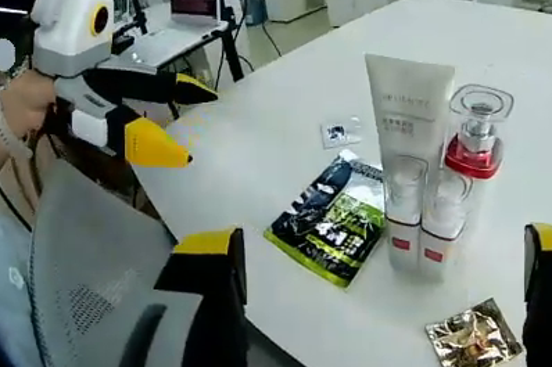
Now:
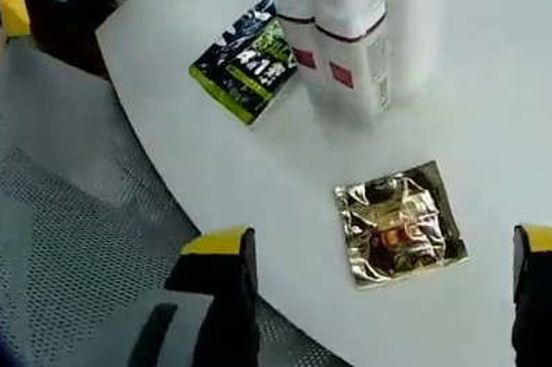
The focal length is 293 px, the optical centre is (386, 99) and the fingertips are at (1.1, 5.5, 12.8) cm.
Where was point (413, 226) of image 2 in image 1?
[484, 341]
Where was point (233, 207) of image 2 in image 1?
[344, 353]
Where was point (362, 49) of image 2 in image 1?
[454, 242]
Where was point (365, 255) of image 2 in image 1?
[456, 365]
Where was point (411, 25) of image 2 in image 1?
[478, 220]
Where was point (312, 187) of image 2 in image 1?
[406, 328]
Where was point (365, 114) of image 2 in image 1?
[441, 274]
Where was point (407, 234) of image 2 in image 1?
[481, 347]
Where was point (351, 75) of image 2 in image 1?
[442, 256]
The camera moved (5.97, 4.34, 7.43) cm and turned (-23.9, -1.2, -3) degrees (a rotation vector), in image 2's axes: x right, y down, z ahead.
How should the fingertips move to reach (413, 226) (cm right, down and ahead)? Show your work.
Match in image 1: (484, 341)
Lens distortion: too large to triangulate
Depth by eye ≈ 15.4 cm
Right of the camera ≈ 1.5 cm
Down from the camera ≈ 7.2 cm
From the fingertips = (right, down, depth) − fingertips = (1.5, 7.2, 15.4) − (1.1, 5.5, 12.8) = (0.4, 1.7, 2.6) cm
Would closing now pinch that exact spot? no
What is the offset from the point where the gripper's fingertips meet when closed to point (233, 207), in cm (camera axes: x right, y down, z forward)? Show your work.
Match in image 1: (344, 353)
Lens distortion: significant, but it mostly cancels in the depth
Without the rotation = (344, 353) rotated by (23.9, 1.2, 3) degrees = (351, 187)
Shift in x = 351 − 233 = 118 px
Pixels from centre = 351 − 386 = -35 px
Depth = (focal length × move right − pixels from centre × move ahead) ÷ shift = (293 × 5.97 − (-35) × 7.43) ÷ 118 = (1749.21 − (-260.05)) ÷ 118 = 2009.26 ÷ 118 = 17.0 cm
Right of the camera ≈ -10.4 cm
Down from the camera ≈ 7.3 cm
From the fingertips = (right, down, depth) − fingertips = (-10.4, 7.3, 17.0) − (1.1, 5.5, 12.8) = (-11.5, 1.8, 4.2) cm
Would closing now pinch that exact spot? no
